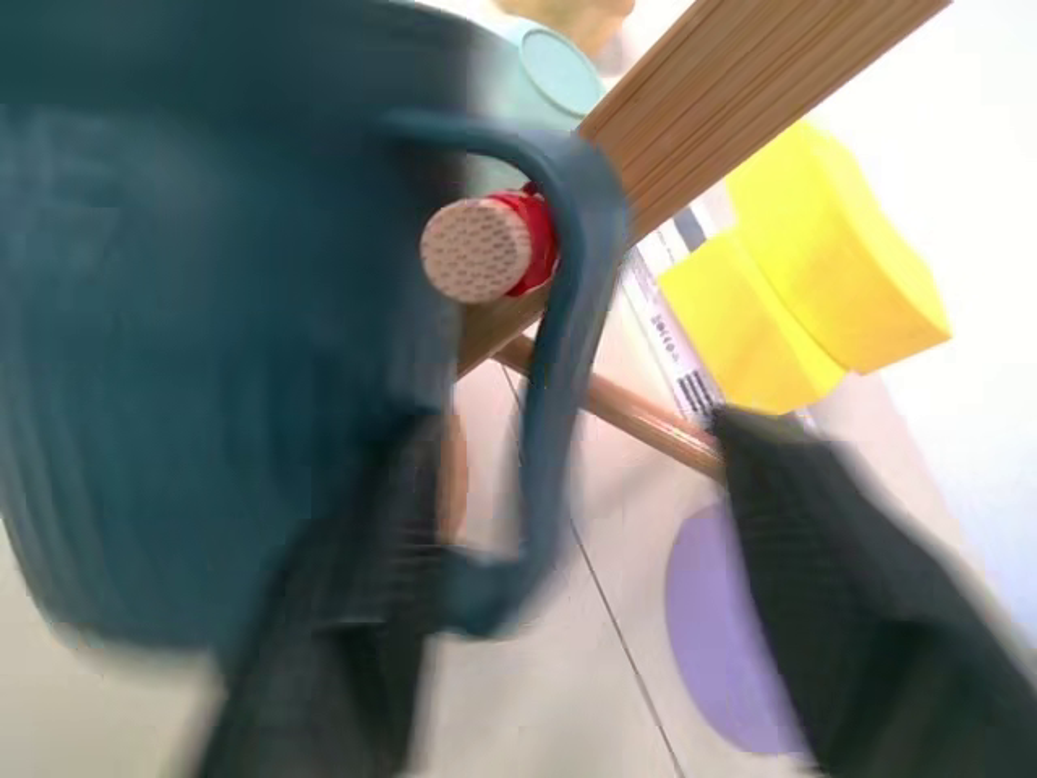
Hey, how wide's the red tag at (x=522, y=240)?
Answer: 0.5 in.
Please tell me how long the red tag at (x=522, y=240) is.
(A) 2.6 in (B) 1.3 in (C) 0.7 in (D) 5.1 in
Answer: (C) 0.7 in
